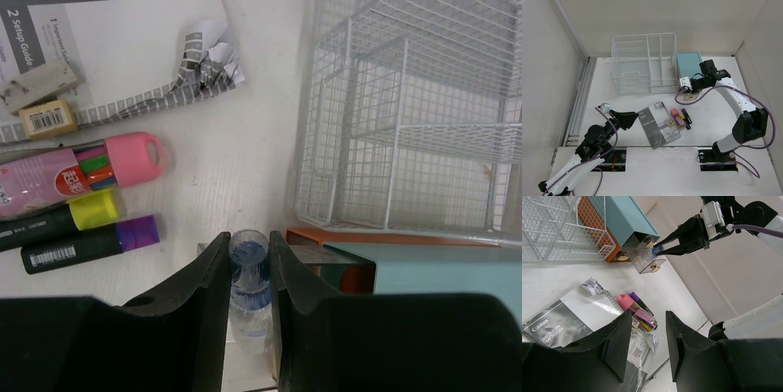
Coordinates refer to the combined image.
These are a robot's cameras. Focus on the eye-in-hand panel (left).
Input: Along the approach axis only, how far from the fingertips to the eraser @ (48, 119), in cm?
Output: About 11.6 centimetres.
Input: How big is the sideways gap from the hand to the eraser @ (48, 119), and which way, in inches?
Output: Left by 6.0 inches.
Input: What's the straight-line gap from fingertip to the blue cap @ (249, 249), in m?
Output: About 0.018 metres.
